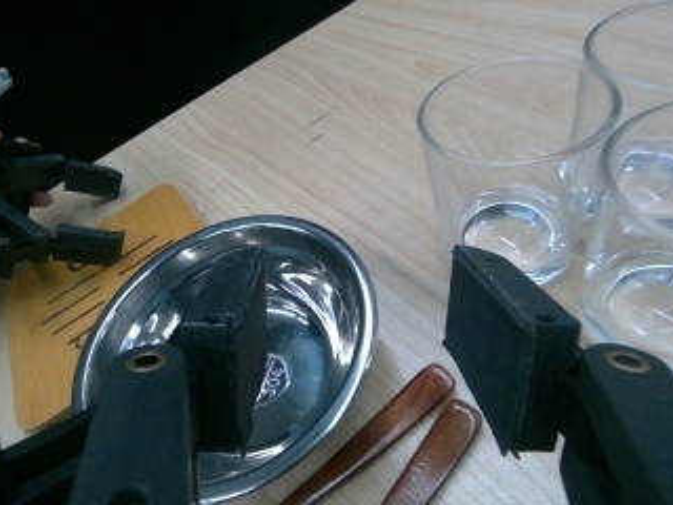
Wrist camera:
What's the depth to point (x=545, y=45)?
35.3 cm
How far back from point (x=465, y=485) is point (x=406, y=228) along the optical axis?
9.2 cm
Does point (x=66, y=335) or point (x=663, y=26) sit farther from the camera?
point (x=66, y=335)
